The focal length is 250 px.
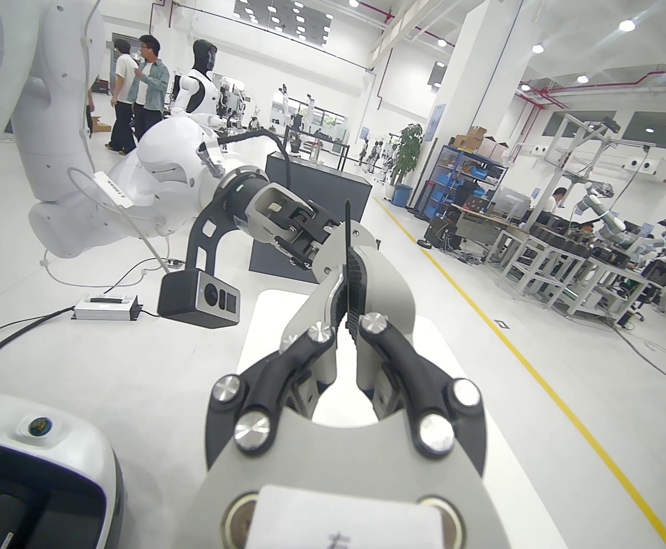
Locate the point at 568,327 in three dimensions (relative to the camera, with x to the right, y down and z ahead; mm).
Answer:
(2593, 779, 2819)

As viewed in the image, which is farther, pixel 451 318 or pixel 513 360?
pixel 451 318

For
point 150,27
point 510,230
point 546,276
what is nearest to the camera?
point 546,276

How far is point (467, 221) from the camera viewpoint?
13.051 feet

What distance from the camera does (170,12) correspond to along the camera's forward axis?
4.557m

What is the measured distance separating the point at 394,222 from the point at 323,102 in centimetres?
365.0

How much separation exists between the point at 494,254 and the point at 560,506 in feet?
11.620

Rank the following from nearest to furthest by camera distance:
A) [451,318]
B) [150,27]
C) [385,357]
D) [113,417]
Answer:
1. [385,357]
2. [113,417]
3. [451,318]
4. [150,27]

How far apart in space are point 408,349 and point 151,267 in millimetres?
2092

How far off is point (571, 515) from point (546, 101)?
7326 mm

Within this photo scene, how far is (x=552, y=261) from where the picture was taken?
3159mm

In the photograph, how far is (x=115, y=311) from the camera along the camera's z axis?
3.889 ft

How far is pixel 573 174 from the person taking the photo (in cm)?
349.7

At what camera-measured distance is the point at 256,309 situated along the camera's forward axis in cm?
66.8

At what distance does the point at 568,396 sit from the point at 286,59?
7360 mm

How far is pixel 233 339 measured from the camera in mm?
1354

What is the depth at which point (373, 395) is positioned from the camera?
92 millimetres

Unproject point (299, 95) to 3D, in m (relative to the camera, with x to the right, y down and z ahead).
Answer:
(-1.066, -3.938, 5.782)

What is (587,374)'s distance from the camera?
6.768 ft

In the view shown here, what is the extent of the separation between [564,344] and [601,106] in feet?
17.476

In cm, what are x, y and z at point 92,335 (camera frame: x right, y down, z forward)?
(-121.9, 35.7, 108.0)
